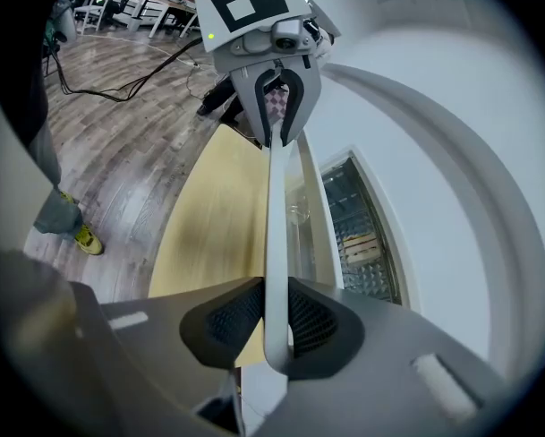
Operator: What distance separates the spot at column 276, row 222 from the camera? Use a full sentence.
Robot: From the viewpoint of this photo, the spot at column 276, row 222 is 116 mm away.
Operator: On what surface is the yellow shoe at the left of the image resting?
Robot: On the wood-patterned floor.
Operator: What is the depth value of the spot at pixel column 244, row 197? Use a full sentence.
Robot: In this image, the depth of the spot at pixel column 244, row 197 is roughly 337 mm.
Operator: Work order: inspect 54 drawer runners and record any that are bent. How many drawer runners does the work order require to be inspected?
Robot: 54 drawer runners
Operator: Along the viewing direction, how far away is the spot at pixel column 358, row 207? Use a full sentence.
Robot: From where the picture was taken, the spot at pixel column 358, row 207 is about 410 mm away.
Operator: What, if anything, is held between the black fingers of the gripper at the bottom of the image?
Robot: The gripper is holding one end of a long, pale, narrow strip.
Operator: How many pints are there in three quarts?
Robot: Six pints
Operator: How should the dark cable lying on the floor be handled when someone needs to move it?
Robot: Lift it gently without pulling or kinking it.
